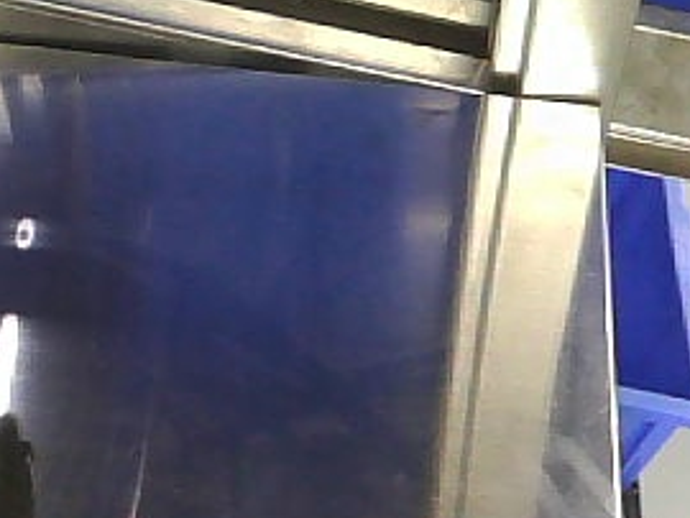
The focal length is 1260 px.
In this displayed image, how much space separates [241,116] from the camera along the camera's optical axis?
0.596 meters

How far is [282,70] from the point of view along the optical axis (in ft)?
2.065

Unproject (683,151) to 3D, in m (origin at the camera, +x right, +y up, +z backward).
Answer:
(0.194, 0.062, -0.721)

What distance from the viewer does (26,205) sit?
550 millimetres

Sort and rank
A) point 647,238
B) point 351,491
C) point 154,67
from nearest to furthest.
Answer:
point 351,491, point 154,67, point 647,238

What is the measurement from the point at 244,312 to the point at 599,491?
0.155 meters

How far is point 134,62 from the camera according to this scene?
2.018 ft

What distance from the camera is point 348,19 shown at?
650 millimetres

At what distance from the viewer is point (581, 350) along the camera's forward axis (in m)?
0.509

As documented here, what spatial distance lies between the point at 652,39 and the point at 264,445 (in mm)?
307

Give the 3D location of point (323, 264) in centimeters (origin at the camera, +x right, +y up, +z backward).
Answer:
(-0.9, -0.2, -53.4)

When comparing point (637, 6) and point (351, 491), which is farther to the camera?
point (637, 6)

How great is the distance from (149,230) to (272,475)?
0.435ft

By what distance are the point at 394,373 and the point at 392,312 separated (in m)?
0.031

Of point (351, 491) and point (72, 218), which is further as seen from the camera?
point (72, 218)

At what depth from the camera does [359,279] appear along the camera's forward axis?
52.8 cm

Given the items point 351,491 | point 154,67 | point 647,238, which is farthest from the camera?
point 647,238

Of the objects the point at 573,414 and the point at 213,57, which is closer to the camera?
the point at 573,414

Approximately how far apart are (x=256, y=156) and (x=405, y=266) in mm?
92

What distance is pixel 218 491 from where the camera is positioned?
45.7 centimetres

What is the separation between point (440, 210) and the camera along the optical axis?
1.836ft

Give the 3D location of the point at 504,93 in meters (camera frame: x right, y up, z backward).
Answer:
(0.080, 0.083, -0.627)

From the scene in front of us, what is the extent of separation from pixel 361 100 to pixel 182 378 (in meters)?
0.183
